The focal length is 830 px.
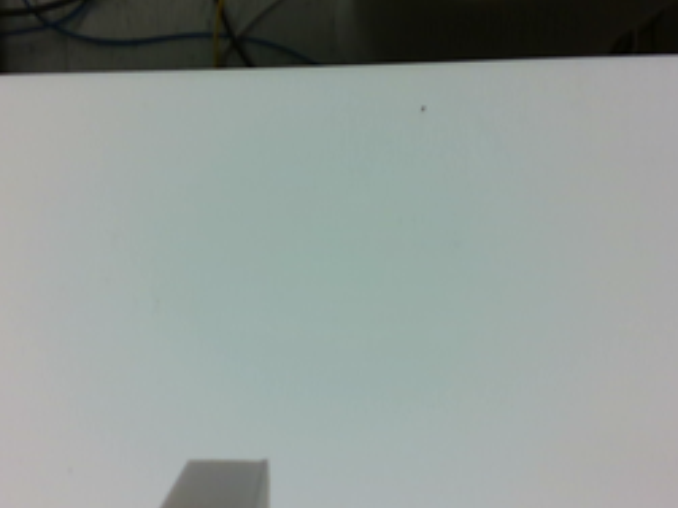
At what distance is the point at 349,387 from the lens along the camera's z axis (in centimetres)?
36.5

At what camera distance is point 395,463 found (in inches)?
14.27

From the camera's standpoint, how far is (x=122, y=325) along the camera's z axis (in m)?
0.363

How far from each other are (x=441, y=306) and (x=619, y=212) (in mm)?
89

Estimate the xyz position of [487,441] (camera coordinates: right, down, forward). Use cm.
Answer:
(6.5, 8.2, 36.5)

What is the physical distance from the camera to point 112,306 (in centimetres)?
36.3

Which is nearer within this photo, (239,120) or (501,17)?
(239,120)

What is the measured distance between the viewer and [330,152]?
14.59 inches

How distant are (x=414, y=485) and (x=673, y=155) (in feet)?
0.608

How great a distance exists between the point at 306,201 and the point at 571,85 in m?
0.128

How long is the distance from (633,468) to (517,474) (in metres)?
0.051

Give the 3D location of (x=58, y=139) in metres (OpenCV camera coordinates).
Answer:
(-0.125, -0.051, 0.366)

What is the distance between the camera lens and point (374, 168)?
1.217 feet

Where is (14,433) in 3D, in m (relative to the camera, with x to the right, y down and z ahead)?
(-0.141, 0.078, 0.356)

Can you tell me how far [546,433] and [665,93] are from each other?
16.0 centimetres

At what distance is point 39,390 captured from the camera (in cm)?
35.8

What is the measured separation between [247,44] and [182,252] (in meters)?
0.957

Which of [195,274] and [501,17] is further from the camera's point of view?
[501,17]

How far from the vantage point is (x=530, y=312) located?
0.371 m

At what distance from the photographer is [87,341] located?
1.186ft

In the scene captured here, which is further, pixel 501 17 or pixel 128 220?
pixel 501 17
